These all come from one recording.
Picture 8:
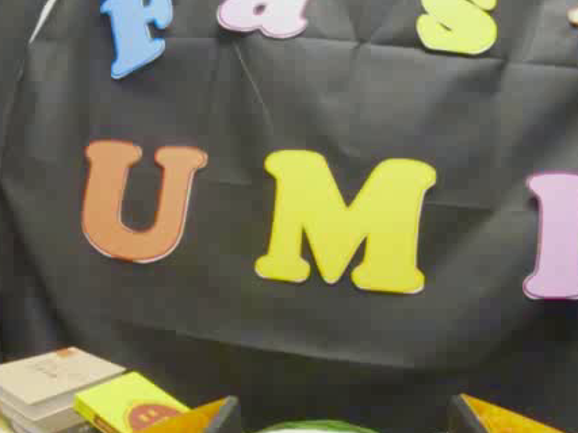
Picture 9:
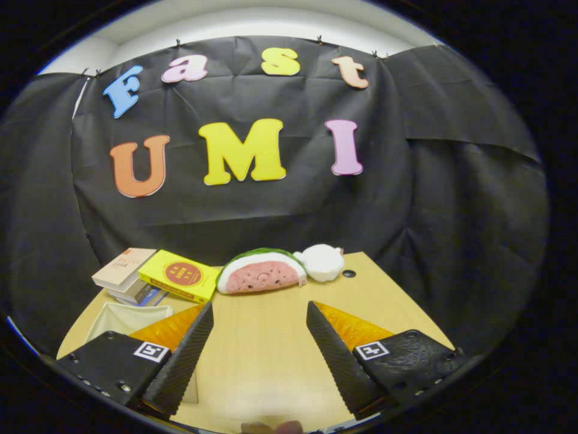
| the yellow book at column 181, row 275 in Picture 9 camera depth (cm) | 54.0 |
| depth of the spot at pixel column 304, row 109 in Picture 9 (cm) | 75.0 |
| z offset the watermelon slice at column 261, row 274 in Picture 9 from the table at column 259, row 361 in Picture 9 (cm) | 25.8 |
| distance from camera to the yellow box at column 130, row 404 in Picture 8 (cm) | 66.7 |
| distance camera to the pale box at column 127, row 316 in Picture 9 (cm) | 26.3 |
